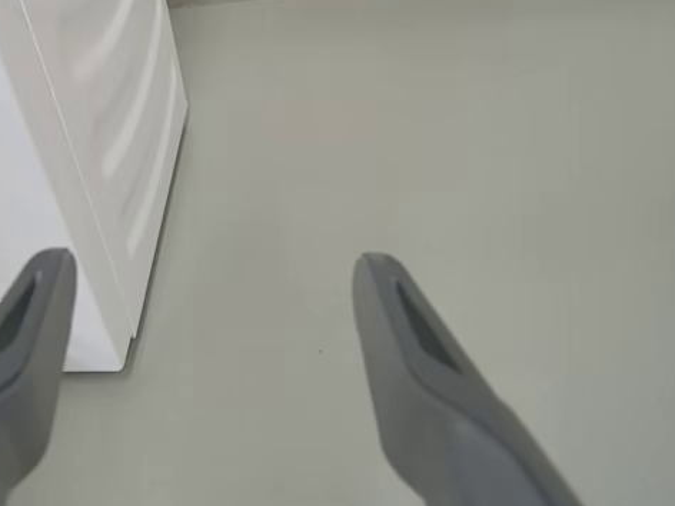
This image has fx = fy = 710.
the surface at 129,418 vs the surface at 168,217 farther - The surface at 168,217.
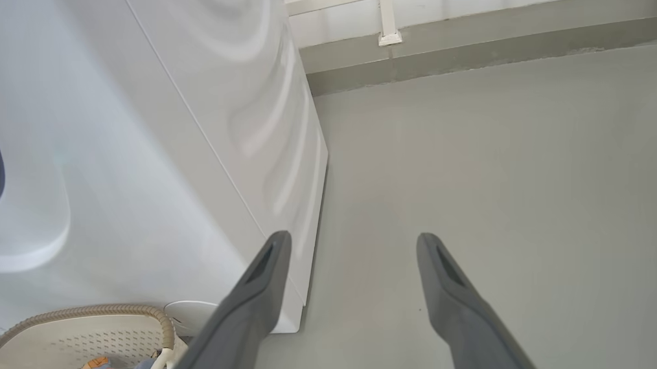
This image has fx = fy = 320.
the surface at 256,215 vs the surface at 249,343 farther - The surface at 256,215.
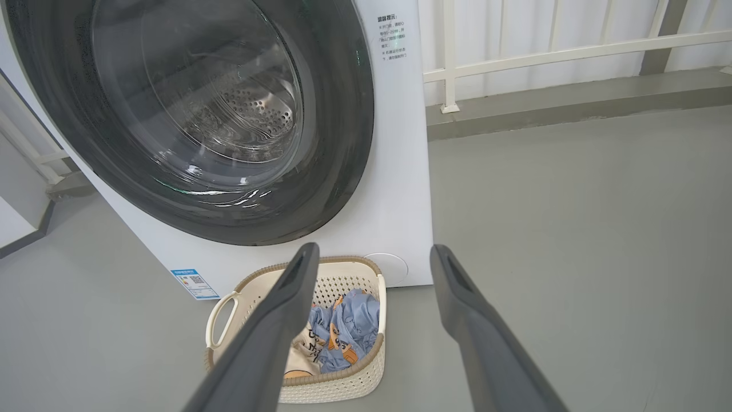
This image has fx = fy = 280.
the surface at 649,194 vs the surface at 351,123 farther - The surface at 649,194.
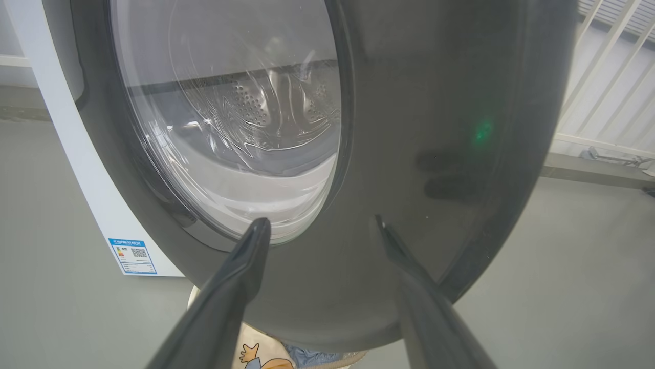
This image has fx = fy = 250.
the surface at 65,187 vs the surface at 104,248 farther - The surface at 65,187.
